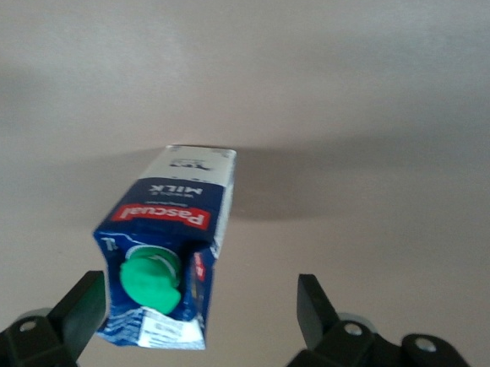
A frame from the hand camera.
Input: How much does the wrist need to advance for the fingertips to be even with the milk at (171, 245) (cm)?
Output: 1.6 cm.
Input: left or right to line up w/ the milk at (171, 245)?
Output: Left.
